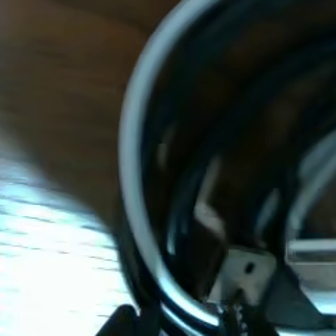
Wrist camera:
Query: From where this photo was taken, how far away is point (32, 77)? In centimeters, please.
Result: 8.7 cm
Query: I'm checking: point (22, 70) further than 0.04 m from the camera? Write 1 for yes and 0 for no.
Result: 1
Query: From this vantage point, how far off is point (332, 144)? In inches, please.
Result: 3.6 in
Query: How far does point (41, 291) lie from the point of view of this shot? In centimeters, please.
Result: 10.7 cm
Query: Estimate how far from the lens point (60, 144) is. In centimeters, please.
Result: 9.3 cm
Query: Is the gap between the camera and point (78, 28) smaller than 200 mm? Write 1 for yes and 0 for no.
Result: 1
